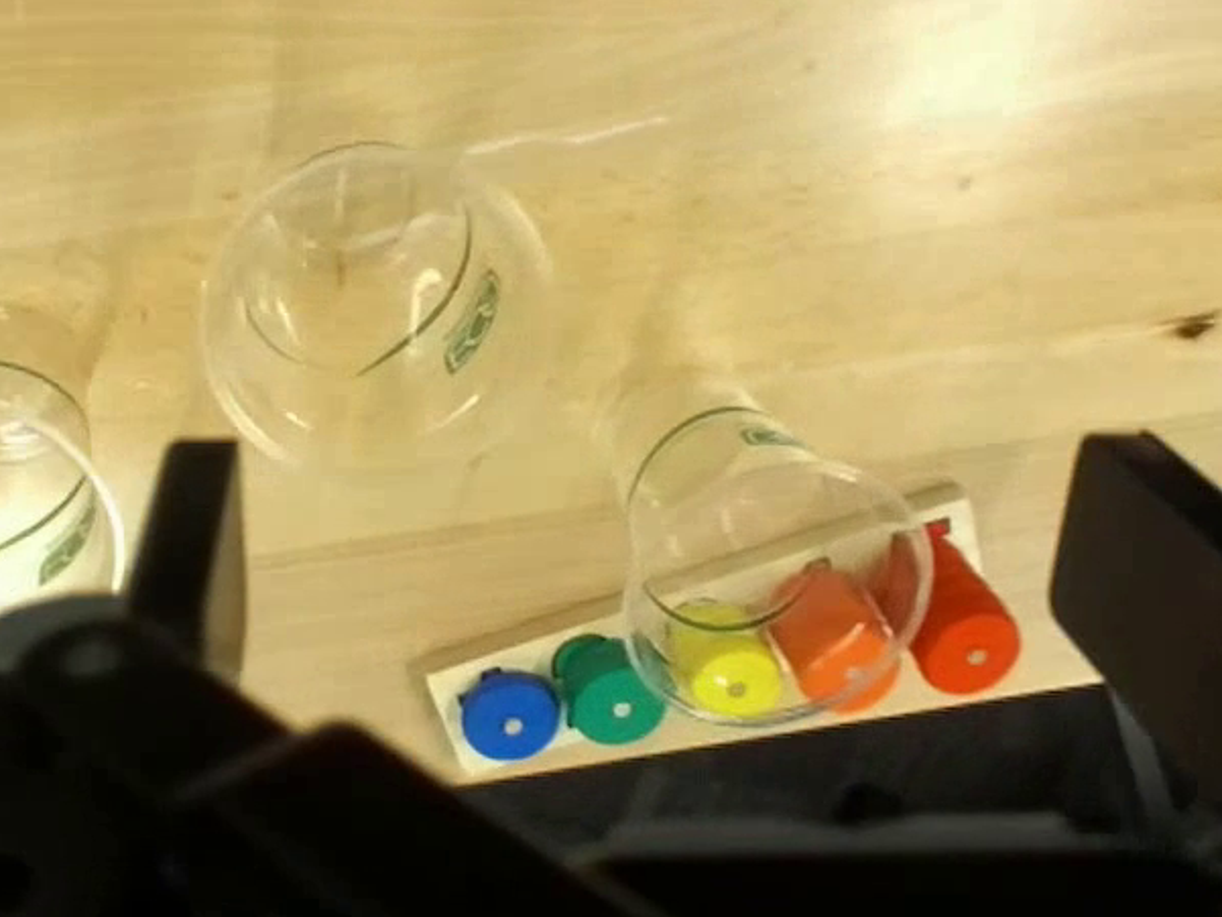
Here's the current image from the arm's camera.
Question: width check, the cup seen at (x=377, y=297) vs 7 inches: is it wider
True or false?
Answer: false

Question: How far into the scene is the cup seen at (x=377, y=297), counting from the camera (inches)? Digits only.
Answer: 19.8

